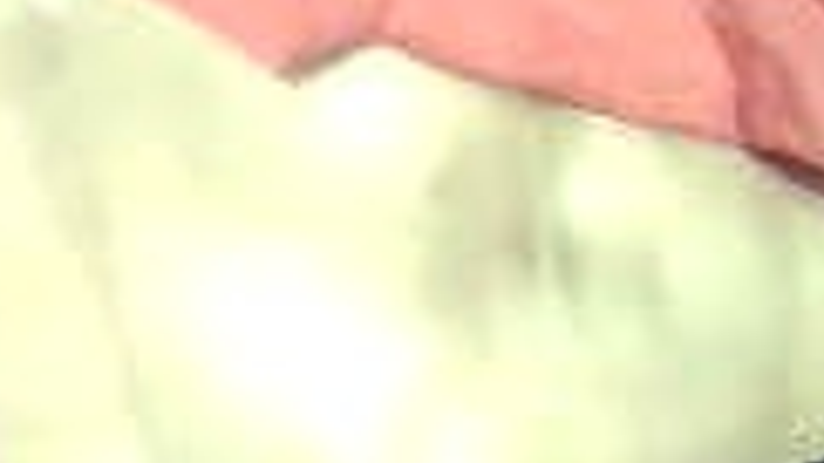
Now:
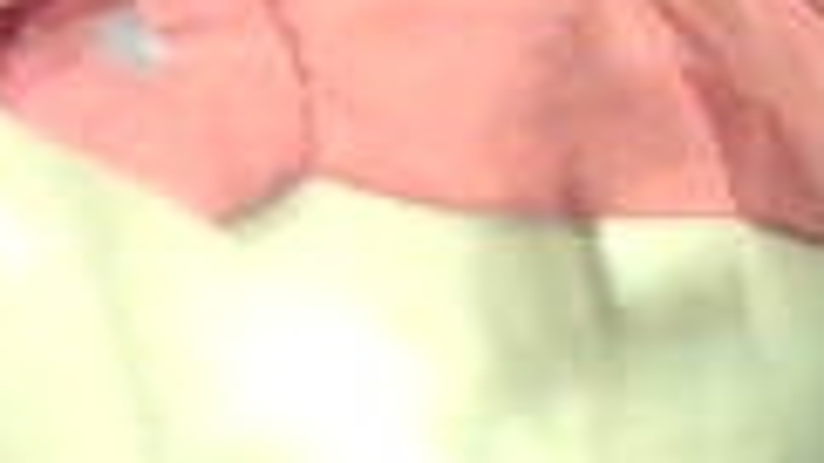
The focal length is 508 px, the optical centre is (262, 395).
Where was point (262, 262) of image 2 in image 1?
[316, 113]
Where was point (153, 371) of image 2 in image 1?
[185, 213]
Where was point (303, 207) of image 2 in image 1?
[364, 68]
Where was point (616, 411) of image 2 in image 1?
[625, 300]
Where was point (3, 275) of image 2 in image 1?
[40, 110]
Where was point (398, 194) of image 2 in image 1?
[455, 67]
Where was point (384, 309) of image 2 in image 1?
[427, 172]
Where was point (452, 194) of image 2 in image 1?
[503, 76]
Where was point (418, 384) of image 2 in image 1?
[449, 248]
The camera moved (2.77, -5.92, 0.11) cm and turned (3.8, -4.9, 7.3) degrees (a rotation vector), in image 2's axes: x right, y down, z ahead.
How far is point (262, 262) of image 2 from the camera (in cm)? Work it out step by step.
Same point in image 1: (316, 113)
Lens distortion: too large to triangulate
Depth ~ 21.9 cm
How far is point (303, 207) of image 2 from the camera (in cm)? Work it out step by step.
Same point in image 1: (364, 68)
Lens distortion: too large to triangulate
Depth ~ 20.5 cm
